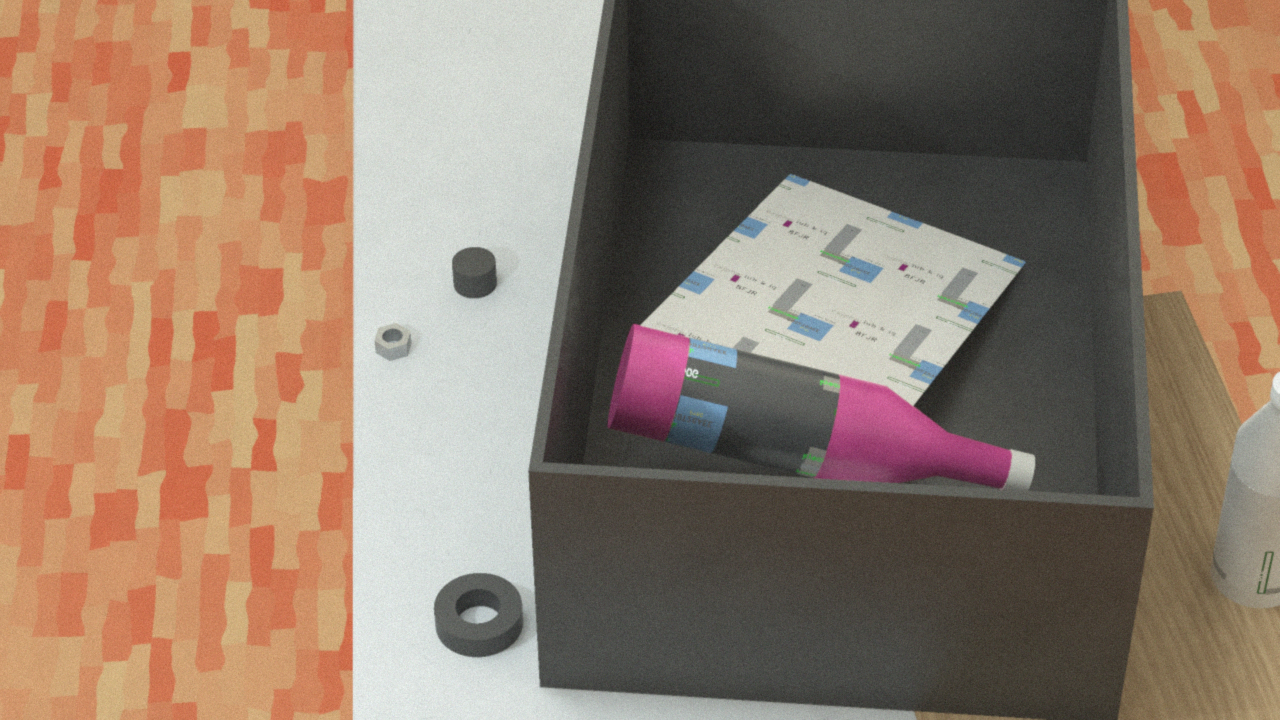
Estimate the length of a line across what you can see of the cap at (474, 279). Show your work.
Physical size ≈ 4.1 cm
Edge pixels: (474, 247), (474, 298)
Size in pixels = 298 − 247 = 51 px
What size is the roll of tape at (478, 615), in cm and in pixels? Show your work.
Physical size ≈ 6.2 cm
Edge pixels: (434, 615), (522, 615)
Size in pixels = 522 − 434 = 88 px
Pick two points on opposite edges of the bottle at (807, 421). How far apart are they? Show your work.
Physical size ≈ 30.7 cm
Edge pixels: (617, 375), (1032, 476)
Size in pixels = √((1032 − 617)² + (476 − 375)²) = 427 px
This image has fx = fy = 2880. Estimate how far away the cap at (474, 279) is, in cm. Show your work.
Depth = focal length × physical size / size in pixels = 2880 × 4.1 / 51 = 231.5 cm
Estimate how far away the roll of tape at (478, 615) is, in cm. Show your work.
Depth = focal length × physical size / size in pixels = 2880 × 6.2 / 88 = 202.9 cm
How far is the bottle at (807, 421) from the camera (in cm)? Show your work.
Depth = focal length × physical size / size in pixels = 2880 × 30.7 / 427 = 207.1 cm
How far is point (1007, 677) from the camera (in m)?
1.957
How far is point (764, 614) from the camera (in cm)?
193.4
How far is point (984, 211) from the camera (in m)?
2.357
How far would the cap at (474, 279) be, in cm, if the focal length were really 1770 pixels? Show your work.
Depth = focal length × physical size / size in pixels = 1770 × 4.1 / 51 = 142.3 cm
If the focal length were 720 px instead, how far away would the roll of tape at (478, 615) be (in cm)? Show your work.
Depth = focal length × physical size / size in pixels = 720 × 6.2 / 88 = 50.7 cm
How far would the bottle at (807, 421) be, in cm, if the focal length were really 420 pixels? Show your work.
Depth = focal length × physical size / size in pixels = 420 × 30.7 / 427 = 30.2 cm
